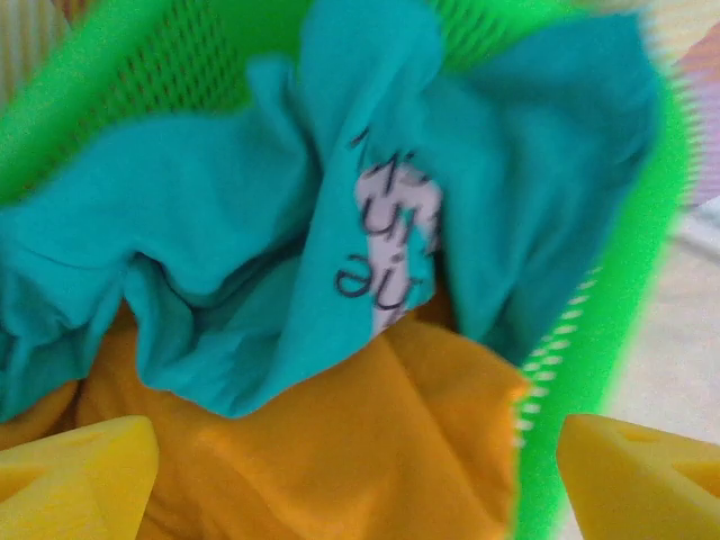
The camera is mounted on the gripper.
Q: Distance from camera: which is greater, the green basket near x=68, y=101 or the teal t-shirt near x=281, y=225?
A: The green basket sits farther back.
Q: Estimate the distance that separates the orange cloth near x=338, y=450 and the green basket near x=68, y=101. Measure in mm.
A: Around 181 mm, point to point.
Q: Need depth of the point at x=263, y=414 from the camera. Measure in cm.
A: About 15.8 cm.
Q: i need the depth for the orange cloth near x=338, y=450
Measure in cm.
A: Depth: 15.1 cm.
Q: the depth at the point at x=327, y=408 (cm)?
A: Depth: 15.6 cm.
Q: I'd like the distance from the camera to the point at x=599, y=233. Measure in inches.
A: The point at x=599, y=233 sits about 7.5 in away.
